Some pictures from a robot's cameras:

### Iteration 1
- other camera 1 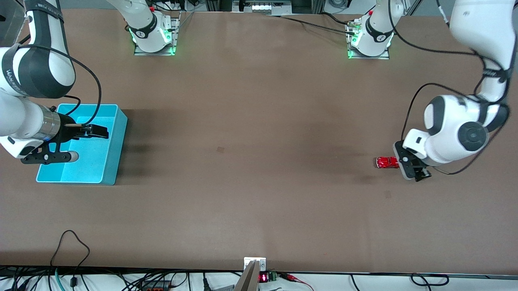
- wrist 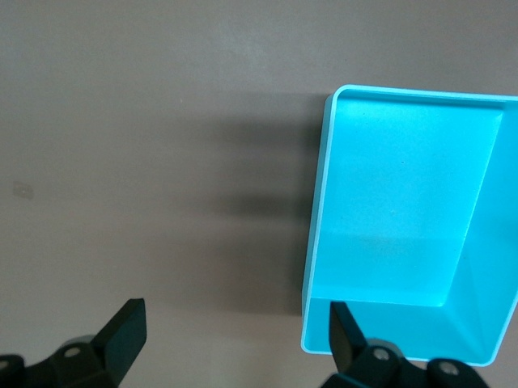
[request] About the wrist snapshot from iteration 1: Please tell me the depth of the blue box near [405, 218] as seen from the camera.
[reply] 43.4 cm

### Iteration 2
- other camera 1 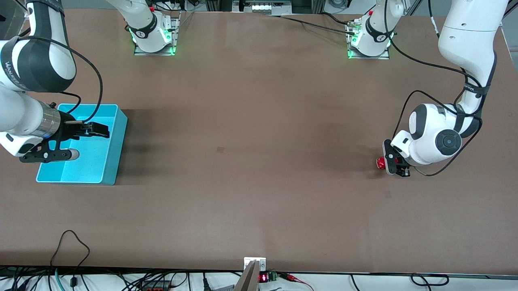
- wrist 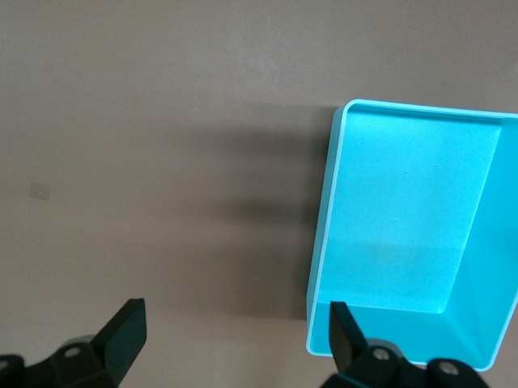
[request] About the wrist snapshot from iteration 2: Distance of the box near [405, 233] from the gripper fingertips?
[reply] 36.6 cm
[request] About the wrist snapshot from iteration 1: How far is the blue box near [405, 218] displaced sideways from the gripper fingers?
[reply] 21.5 cm right
